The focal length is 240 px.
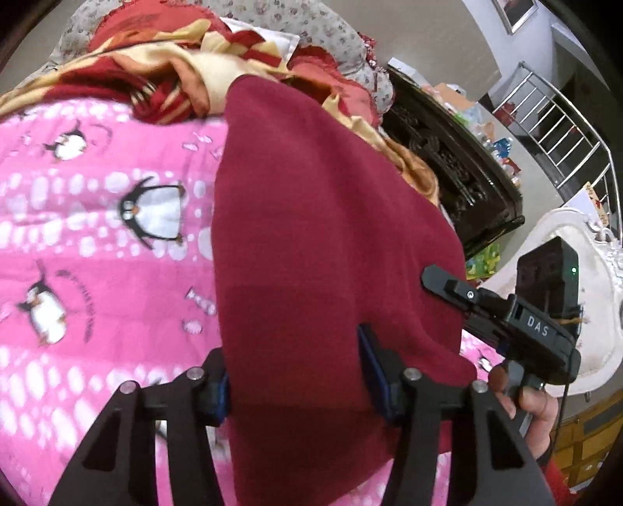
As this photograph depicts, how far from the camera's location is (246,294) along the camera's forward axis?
85 millimetres

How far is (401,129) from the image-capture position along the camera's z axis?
100.2cm

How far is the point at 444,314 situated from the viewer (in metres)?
0.156

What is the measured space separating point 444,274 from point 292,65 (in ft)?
2.564

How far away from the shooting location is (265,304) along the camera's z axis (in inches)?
3.31

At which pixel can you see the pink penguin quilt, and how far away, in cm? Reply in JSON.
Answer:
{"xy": [97, 273], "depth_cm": 11.9}

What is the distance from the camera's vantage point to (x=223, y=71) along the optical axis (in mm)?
176

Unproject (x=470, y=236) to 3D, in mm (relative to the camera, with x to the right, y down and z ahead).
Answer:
(723, -126, 828)

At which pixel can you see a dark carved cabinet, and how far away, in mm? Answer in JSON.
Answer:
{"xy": [448, 167], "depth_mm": 855}

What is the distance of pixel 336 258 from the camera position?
0.318ft

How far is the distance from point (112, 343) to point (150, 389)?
8.1 centimetres

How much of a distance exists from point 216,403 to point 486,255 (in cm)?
181.9

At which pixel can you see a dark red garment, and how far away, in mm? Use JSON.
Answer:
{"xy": [323, 241], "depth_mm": 95}

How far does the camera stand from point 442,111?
0.793 metres

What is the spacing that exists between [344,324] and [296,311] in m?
0.021

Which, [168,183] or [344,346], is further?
[168,183]

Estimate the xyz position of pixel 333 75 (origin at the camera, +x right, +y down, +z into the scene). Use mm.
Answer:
(115, -672, 635)

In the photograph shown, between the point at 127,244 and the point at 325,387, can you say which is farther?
the point at 127,244

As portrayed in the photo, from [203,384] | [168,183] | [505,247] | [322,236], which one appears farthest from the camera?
[505,247]

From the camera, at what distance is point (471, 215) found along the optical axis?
80.8 centimetres
